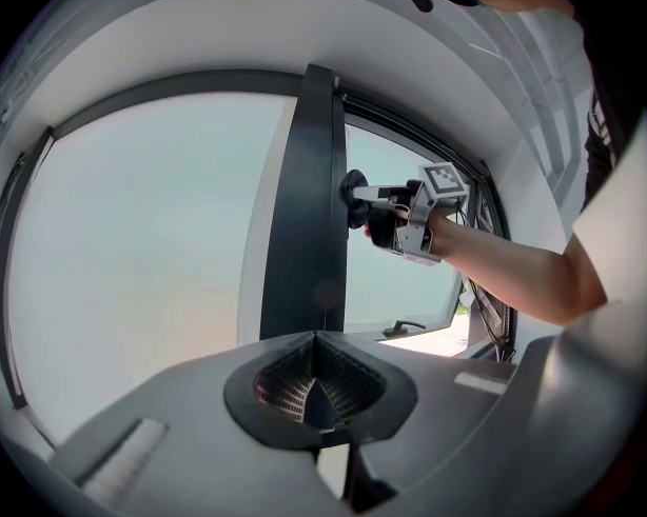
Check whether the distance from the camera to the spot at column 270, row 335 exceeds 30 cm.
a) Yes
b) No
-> b
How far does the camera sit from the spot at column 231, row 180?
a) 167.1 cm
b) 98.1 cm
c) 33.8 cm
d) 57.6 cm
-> c
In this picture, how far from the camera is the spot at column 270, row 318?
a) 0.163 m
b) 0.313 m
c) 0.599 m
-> a
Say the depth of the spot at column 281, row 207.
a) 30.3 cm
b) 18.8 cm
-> b
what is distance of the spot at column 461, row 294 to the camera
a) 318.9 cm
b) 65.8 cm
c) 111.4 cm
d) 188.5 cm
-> b
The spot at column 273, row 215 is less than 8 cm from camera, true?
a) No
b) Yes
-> a
